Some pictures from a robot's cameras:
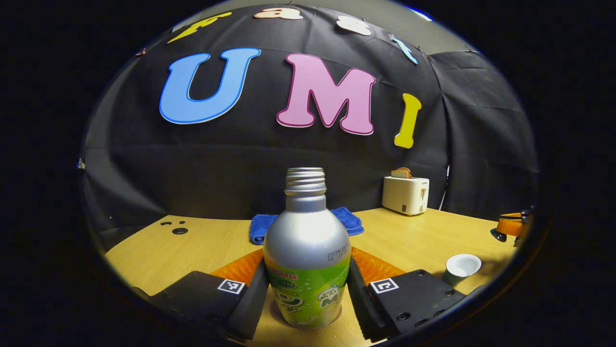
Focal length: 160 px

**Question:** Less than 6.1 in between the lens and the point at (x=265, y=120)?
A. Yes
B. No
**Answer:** B

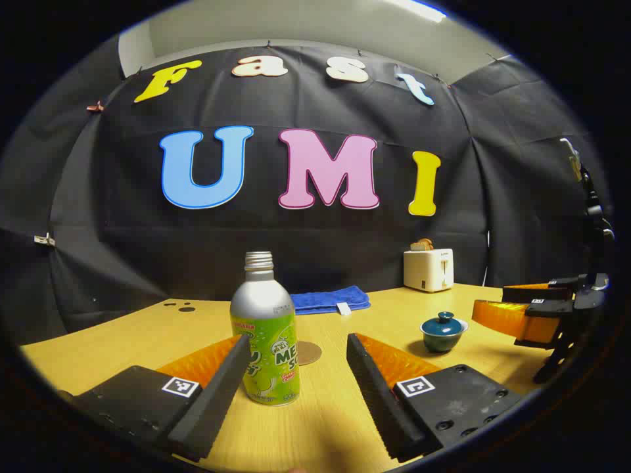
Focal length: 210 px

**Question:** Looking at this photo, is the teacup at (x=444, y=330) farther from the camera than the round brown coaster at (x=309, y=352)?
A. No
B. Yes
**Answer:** A

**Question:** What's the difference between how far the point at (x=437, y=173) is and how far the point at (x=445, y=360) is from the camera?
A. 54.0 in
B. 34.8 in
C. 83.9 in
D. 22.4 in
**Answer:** D

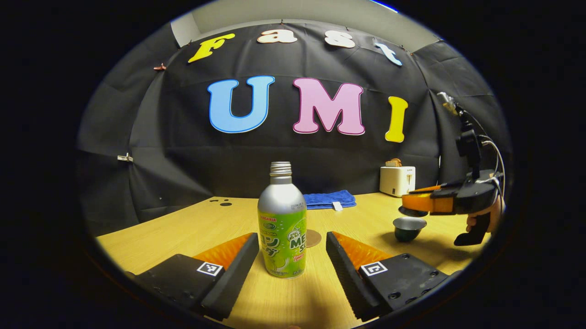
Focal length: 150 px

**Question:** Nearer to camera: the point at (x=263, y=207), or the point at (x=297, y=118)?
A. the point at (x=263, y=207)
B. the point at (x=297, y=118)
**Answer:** A

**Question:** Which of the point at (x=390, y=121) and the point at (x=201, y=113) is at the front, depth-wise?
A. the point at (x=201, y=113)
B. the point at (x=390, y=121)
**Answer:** A

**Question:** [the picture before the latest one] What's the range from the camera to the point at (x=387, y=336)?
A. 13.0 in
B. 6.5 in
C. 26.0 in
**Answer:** A

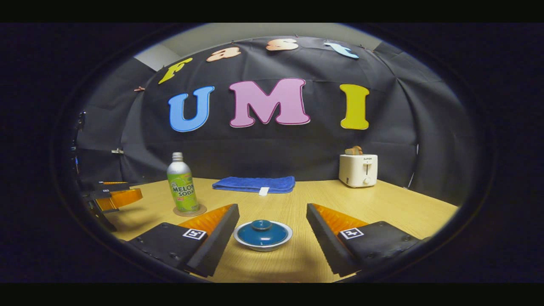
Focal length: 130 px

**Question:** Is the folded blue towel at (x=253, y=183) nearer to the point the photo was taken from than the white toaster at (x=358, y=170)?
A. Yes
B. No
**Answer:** B

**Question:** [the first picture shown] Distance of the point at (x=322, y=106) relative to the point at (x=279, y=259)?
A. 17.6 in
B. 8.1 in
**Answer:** A

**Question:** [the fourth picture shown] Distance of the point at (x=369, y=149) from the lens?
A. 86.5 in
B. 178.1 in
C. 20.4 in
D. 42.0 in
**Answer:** C

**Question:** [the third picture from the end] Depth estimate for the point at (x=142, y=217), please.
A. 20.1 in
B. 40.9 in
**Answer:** A

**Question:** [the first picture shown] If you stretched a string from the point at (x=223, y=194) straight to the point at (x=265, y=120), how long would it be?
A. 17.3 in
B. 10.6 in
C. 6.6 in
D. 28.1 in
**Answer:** B

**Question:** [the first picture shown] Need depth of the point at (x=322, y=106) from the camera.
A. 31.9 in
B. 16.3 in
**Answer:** B

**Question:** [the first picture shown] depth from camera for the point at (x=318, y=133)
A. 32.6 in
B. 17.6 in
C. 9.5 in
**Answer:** B

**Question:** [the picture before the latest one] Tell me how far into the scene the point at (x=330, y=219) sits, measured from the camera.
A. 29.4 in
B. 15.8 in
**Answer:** B

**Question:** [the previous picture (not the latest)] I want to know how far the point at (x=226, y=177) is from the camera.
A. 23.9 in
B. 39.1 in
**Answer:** A

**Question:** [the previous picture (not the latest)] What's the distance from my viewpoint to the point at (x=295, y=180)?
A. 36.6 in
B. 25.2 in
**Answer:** B

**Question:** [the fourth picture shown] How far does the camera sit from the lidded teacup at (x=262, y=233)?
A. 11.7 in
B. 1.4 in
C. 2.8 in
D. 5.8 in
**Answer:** D

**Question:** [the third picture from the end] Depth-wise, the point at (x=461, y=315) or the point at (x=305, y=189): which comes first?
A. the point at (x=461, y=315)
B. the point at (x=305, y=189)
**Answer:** A

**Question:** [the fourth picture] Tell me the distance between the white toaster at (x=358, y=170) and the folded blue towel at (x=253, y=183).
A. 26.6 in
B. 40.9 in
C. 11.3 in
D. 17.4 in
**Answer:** D

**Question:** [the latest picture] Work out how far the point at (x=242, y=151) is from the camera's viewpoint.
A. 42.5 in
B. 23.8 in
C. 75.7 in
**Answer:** B

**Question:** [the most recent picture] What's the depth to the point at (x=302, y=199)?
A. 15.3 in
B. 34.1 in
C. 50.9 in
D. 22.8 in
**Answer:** A

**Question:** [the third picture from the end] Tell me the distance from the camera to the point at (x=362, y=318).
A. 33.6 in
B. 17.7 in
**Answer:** B

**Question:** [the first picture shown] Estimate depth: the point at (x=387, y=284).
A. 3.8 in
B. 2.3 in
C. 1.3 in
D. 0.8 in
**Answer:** B

